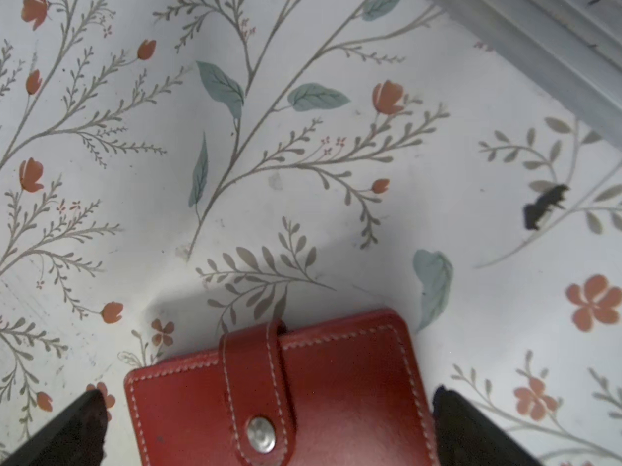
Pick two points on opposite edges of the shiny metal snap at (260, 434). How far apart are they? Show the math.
Physical size ≈ 1.1 cm
Edge pixels: (260, 416), (260, 452)
Size in pixels = 452 - 416 = 36 px
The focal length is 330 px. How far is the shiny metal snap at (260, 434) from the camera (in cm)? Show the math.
Depth = focal length · physical size / size in pixels = 330 · 1.1 / 36 = 10.1 cm
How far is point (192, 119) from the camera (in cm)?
14.3
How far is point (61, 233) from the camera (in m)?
0.158
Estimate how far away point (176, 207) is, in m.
0.145
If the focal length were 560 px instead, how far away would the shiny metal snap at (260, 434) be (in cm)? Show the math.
Depth = focal length · physical size / size in pixels = 560 · 1.1 / 36 = 17.1 cm
